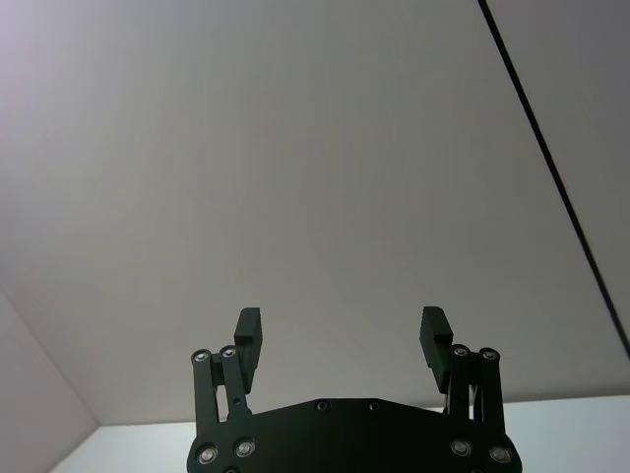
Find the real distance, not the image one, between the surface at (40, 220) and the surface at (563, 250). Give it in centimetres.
71.3 centimeters
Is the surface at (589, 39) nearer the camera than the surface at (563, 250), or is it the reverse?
the surface at (589, 39)
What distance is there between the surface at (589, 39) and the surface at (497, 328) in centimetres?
23.5 centimeters
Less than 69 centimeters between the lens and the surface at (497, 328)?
yes
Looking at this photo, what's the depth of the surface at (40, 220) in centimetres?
61.7 centimeters
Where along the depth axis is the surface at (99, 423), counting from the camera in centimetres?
86.4 centimeters
